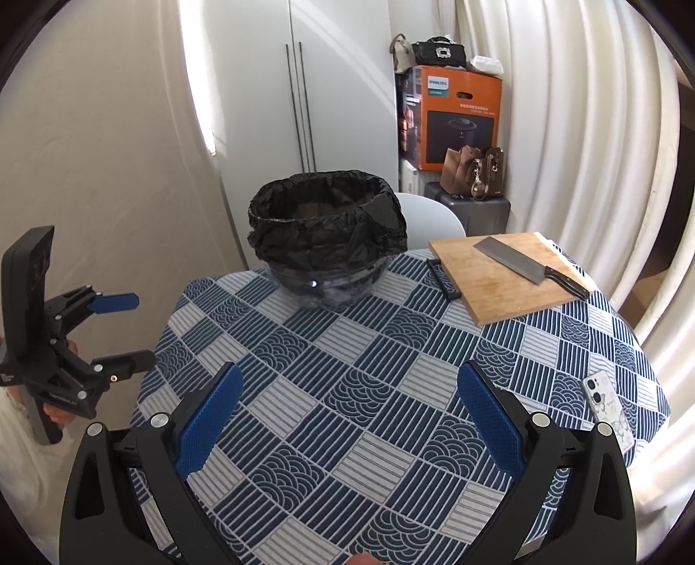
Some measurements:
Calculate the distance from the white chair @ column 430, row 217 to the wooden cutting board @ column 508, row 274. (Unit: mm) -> about 271 millimetres
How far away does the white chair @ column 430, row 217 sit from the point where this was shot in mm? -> about 669 millimetres
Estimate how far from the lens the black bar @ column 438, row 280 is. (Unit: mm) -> about 493 millimetres
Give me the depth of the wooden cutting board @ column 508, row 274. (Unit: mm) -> about 479 millimetres
